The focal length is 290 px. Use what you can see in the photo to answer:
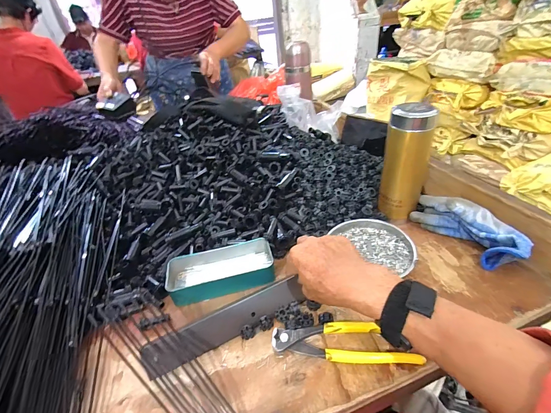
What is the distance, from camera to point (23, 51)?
1523 millimetres

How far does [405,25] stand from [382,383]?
2322 millimetres

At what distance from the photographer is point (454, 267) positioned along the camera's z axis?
413mm

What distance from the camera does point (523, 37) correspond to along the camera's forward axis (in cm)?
139.8

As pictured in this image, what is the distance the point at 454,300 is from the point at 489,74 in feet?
5.601

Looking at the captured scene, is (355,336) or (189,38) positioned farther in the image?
(189,38)

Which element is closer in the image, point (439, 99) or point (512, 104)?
point (512, 104)

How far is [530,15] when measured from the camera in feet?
4.447

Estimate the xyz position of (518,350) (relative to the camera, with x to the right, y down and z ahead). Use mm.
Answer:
(176, 105, 209)

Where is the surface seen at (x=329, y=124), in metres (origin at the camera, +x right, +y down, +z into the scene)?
(0.128, -0.196, 0.687)

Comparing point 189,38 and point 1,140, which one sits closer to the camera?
point 1,140

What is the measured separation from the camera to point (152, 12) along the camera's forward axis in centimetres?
101.4

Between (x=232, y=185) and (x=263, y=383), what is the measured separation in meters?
0.340

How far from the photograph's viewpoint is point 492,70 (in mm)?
1534

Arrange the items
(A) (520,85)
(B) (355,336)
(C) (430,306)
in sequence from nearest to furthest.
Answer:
(C) (430,306), (B) (355,336), (A) (520,85)

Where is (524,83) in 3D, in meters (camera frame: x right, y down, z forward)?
(1.249, -0.619, 1.446)

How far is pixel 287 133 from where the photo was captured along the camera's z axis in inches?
26.11

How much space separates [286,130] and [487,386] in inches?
22.27

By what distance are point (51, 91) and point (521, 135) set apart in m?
2.628

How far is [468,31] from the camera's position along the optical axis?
1.636m

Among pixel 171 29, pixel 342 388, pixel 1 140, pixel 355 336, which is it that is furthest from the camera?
pixel 171 29

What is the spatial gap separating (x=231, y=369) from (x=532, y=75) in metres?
1.878

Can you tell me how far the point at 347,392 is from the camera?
301 mm
